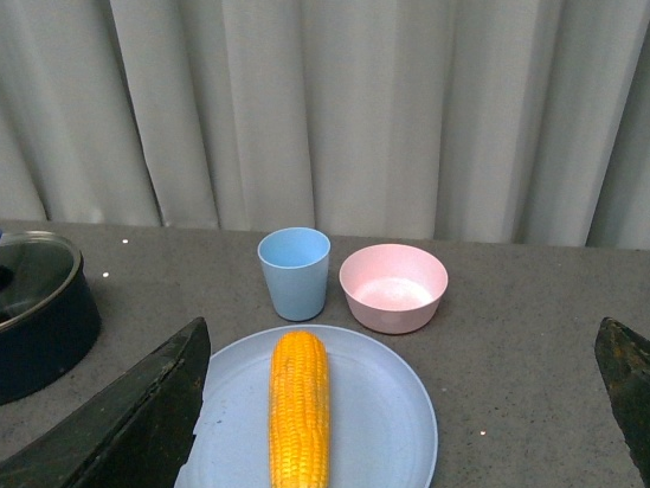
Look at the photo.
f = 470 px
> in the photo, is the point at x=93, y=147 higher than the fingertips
Yes.
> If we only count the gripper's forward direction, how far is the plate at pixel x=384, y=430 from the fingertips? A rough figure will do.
18 cm.
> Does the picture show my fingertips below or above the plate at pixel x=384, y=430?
Above.
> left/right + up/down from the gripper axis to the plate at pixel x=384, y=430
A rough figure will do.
2 cm right, 28 cm down.
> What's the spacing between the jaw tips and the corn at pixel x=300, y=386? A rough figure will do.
31 cm.
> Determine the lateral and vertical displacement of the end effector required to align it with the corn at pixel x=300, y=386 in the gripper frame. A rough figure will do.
5 cm left, 24 cm down.
